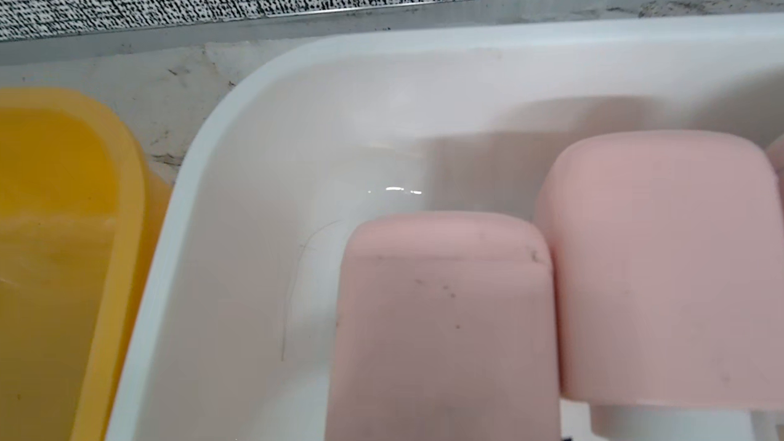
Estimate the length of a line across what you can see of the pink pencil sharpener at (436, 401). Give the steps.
Physical span ≈ 4.9 cm
Edge pixels: (328, 403), (560, 400)
Span in pixels = √((560 − 328)² + (403 − 400)²) = 232 px
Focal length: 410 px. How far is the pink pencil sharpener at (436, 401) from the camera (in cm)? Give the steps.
Depth = focal length × physical span ÷ span in pixels = 410 × 4.9 ÷ 232 = 8.7 cm
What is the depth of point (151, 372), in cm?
11.0
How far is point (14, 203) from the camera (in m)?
0.188
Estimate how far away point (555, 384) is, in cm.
8.7
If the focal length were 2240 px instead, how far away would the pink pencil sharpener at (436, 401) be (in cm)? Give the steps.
Depth = focal length × physical span ÷ span in pixels = 2240 × 4.9 ÷ 232 = 47.3 cm
